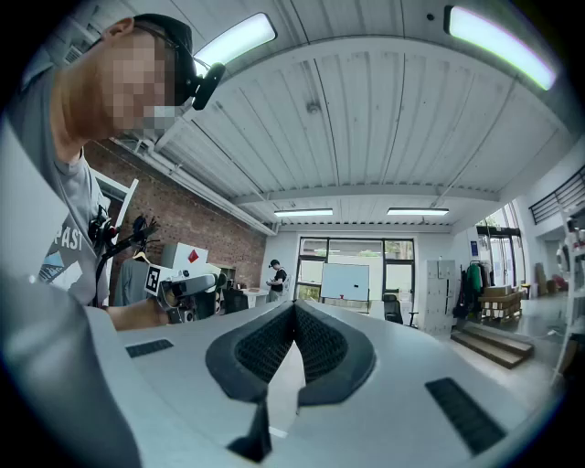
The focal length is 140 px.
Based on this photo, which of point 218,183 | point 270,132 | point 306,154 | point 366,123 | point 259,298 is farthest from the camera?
point 259,298

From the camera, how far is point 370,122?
1108 mm

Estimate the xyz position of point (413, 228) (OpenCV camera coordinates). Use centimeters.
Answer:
(340.8, -14.1, 316.6)

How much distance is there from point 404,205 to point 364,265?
1711 mm

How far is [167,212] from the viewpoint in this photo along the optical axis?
183.4 cm

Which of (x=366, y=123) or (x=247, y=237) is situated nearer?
(x=366, y=123)

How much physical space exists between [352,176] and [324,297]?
9.359 feet

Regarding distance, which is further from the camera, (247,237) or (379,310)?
(247,237)

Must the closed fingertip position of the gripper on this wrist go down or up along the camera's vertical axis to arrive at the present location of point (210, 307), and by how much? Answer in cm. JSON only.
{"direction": "down", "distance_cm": 12.0}

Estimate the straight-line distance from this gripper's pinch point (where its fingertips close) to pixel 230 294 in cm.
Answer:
229.1

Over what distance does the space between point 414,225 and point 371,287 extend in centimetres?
216.8

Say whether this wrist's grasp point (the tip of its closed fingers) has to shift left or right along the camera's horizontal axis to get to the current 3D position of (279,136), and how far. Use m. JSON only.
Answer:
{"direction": "left", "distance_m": 0.160}

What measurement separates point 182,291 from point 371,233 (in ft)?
14.324

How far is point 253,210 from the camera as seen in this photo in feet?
12.369

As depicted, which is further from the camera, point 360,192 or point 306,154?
point 360,192

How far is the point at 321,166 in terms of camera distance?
193.1cm

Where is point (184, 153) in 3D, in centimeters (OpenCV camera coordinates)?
(-182.2, -134.4, 177.0)

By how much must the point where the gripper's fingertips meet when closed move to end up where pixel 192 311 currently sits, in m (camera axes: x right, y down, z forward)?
(-0.223, 0.127, 0.144)

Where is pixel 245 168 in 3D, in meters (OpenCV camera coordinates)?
(-0.801, -1.091, 2.146)

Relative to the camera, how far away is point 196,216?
2377 mm

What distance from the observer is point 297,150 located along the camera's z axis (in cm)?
168.6

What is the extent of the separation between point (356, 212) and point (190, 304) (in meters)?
3.458

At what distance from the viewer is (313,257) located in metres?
4.362

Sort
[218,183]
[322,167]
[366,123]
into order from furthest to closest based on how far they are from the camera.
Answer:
[218,183] > [322,167] > [366,123]

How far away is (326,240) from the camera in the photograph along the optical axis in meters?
4.381

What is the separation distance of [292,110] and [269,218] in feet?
10.672

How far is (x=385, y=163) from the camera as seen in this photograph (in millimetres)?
1592
